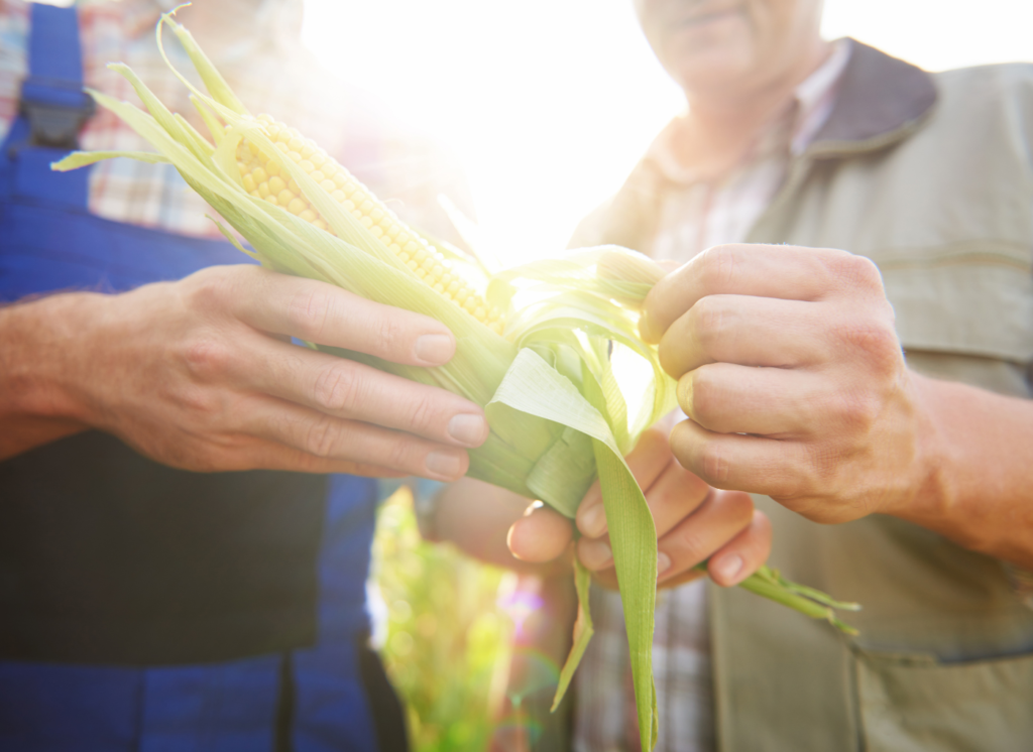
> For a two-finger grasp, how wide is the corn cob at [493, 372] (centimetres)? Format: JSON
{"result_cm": 7.7}
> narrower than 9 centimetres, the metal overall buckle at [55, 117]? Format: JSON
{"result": true}
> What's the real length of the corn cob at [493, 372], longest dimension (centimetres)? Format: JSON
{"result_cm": 34.6}
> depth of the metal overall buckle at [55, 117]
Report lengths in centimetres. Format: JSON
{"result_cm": 33.7}
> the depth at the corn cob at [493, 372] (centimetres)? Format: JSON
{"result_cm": 23.1}
